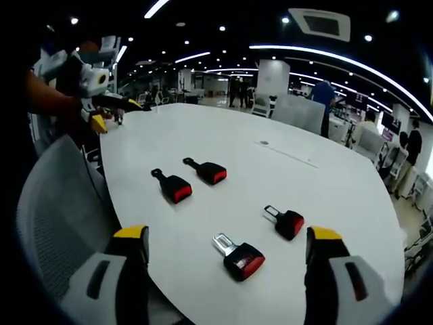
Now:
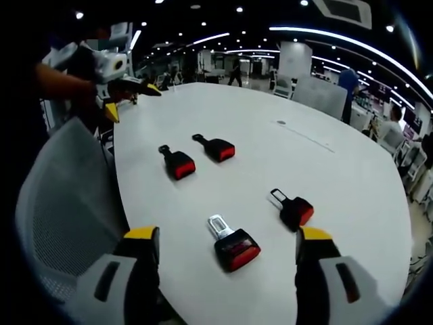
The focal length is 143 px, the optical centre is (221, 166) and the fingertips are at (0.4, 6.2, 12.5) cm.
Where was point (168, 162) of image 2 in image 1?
[163, 186]
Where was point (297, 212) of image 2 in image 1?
[290, 224]
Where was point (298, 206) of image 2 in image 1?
[290, 218]
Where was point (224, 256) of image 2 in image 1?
[234, 269]
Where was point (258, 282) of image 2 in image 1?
[266, 289]
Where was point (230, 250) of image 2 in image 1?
[240, 262]
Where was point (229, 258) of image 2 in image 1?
[239, 270]
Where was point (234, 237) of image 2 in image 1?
[240, 251]
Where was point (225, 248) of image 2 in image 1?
[234, 261]
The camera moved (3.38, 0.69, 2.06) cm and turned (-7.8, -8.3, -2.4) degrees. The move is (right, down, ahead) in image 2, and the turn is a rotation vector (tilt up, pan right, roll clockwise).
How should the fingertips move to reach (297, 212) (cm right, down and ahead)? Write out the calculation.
Same point in image 1: (290, 224)
Lens distortion: too large to triangulate
Depth ≈ 18.9 cm
Right of the camera ≈ 11.6 cm
Down from the camera ≈ 7.2 cm
From the fingertips = (right, down, depth) − fingertips = (11.6, 7.2, 18.9) − (0.4, 6.2, 12.5) = (11.2, 1.0, 6.4) cm
Between the fingers? no
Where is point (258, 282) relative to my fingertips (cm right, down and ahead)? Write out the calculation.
Same point in image 1: (266, 289)
Lens distortion: too large to triangulate
Depth ≈ 13.7 cm
Right of the camera ≈ 4.9 cm
Down from the camera ≈ 15.4 cm
From the fingertips = (right, down, depth) − fingertips = (4.9, 15.4, 13.7) − (0.4, 6.2, 12.5) = (4.5, 9.2, 1.2) cm
Between the fingers? no
